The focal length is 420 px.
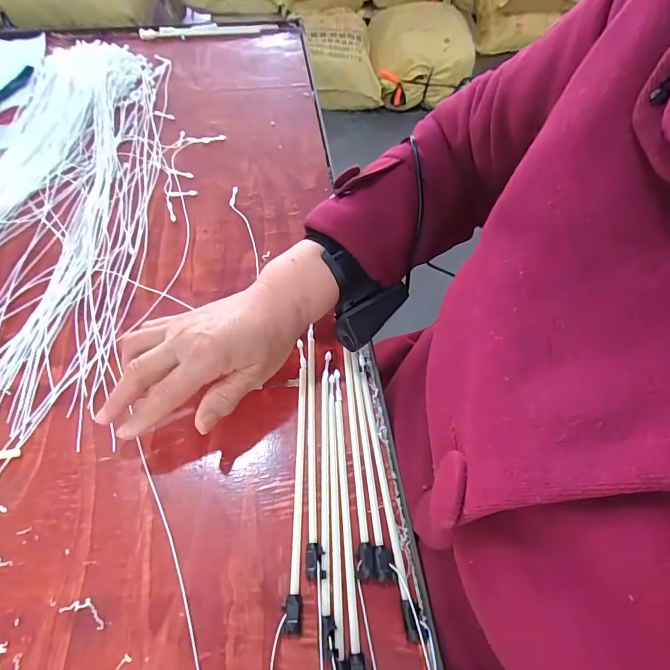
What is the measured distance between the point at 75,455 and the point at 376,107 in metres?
1.915

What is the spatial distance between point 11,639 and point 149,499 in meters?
0.115

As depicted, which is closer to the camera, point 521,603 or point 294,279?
point 521,603

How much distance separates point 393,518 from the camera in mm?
302

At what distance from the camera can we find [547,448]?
14.9 centimetres

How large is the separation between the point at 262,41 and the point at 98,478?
28.22 inches

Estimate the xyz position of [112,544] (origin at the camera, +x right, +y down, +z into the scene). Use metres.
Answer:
(-0.162, 0.152, 0.282)

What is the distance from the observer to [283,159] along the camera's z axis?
53.9 cm

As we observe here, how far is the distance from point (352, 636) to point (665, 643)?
0.648ft

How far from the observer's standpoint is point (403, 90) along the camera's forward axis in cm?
182.1

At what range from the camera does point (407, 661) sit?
9.94 inches

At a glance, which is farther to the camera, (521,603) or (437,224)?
(437,224)

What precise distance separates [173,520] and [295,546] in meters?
0.093

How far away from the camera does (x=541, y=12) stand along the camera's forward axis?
1.857 m

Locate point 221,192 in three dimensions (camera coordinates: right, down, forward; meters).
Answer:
(-0.135, -0.165, 0.501)

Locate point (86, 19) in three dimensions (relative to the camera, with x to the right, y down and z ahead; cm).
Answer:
(-105.9, -132.6, 184.2)

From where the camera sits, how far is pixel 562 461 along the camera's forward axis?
143mm

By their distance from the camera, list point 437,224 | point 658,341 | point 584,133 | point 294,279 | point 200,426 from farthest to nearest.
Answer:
point 437,224, point 294,279, point 200,426, point 584,133, point 658,341

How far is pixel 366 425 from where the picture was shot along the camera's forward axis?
13.53 inches

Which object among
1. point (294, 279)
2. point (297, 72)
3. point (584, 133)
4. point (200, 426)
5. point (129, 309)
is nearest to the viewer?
point (584, 133)

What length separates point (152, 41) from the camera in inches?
27.86

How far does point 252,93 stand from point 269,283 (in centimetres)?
43.5

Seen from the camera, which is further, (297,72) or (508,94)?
(297,72)
